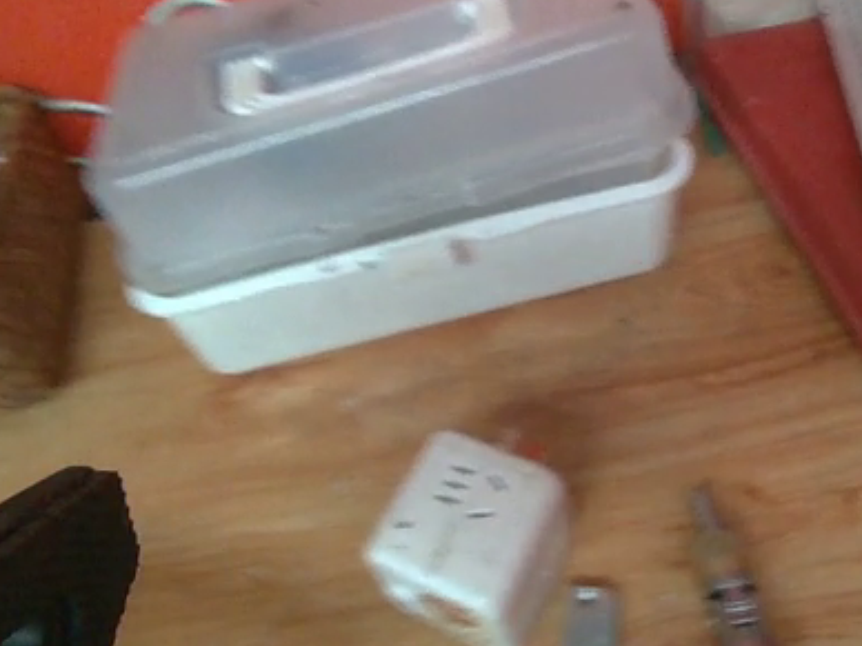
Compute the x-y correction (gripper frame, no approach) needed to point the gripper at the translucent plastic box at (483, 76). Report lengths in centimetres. Shift 2.5 centimetres to the left and 4.1 centimetres down.
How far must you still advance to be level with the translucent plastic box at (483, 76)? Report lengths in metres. Around 0.275 metres forward.
